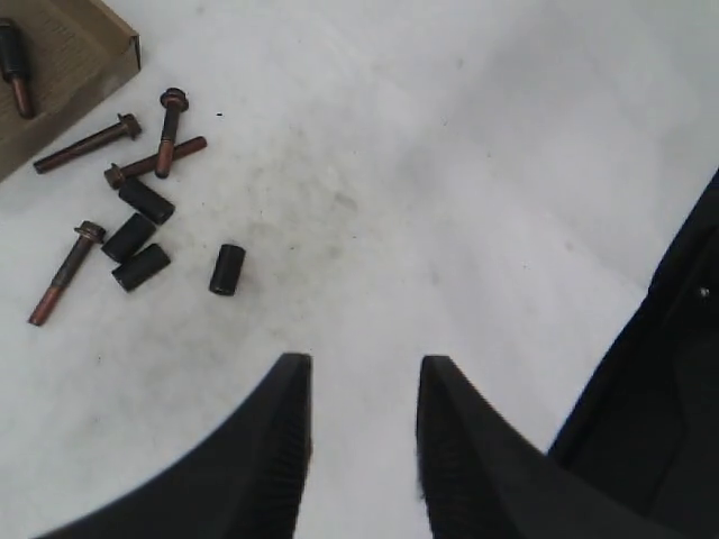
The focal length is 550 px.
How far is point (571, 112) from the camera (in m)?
0.517
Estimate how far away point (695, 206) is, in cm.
52.3
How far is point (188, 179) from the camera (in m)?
0.406
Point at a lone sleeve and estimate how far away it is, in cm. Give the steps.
Pixel: (226, 271)
Opposite edges: (220, 294), (234, 245)
Size in pixels = sqrt((234 - 220)**2 + (294 - 245)**2) = 51 px
Physical size ~ 3.5 cm
Distance from the camera = focal length * physical size / size in pixels = 550 * 3.5 / 51 = 37.7 cm
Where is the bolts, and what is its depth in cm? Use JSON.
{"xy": [89, 145], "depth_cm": 38.6}
